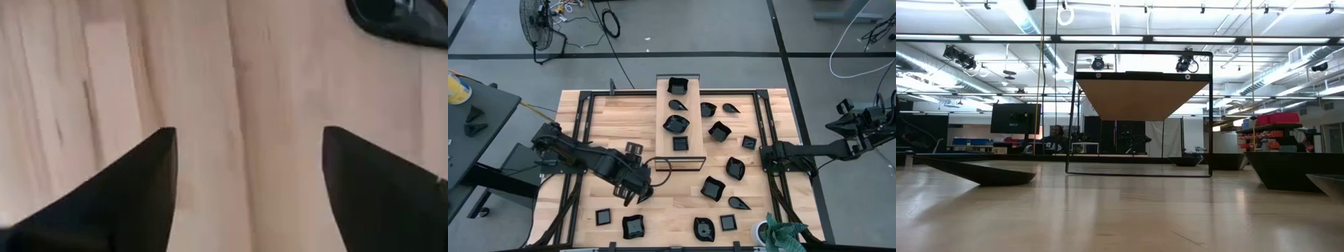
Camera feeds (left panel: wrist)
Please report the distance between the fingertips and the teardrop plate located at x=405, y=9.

The teardrop plate located at x=405, y=9 lies roughly 220 millimetres from the fingertips.

